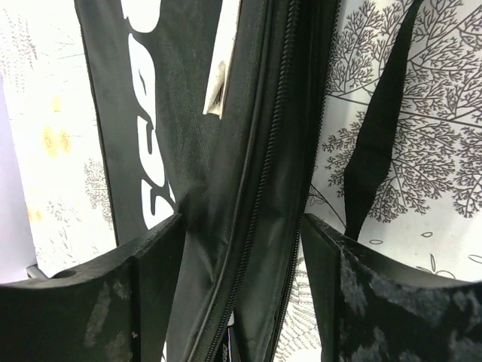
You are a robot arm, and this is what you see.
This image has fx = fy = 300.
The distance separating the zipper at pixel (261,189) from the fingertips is 0.04m.
